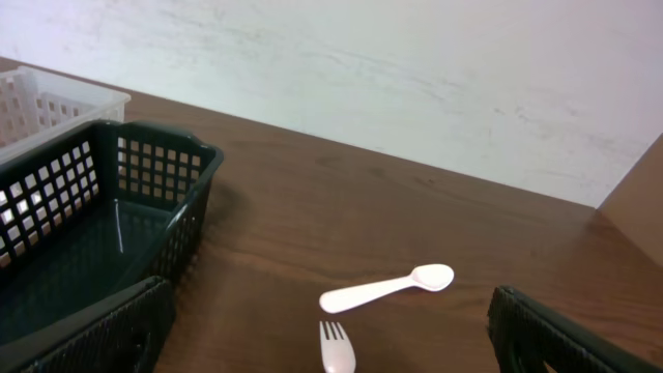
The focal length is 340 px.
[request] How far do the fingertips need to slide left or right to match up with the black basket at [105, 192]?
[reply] left 22 centimetres
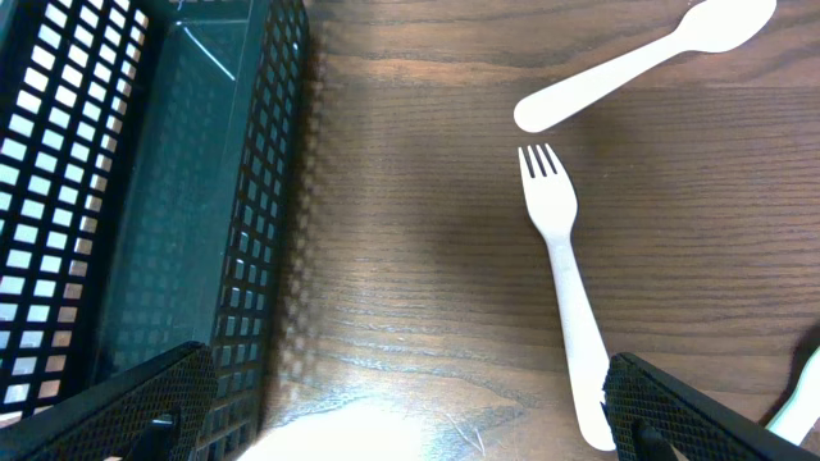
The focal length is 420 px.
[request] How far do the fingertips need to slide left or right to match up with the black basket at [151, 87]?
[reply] left 17 centimetres
